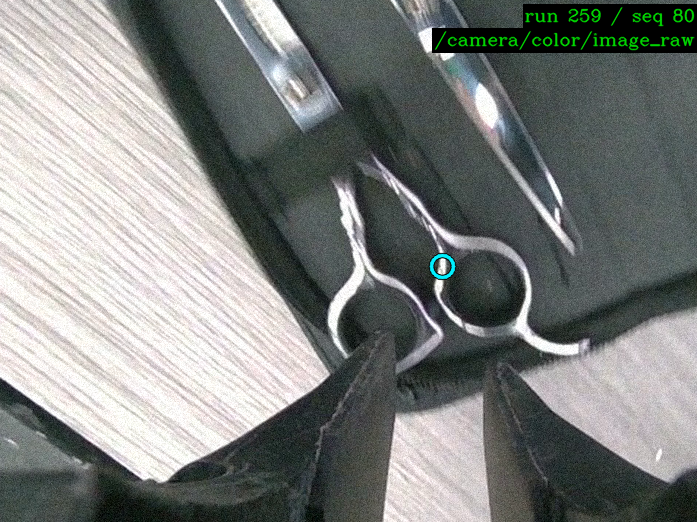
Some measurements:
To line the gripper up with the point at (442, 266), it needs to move 3 millimeters right.
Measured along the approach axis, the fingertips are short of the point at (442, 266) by 37 millimeters.
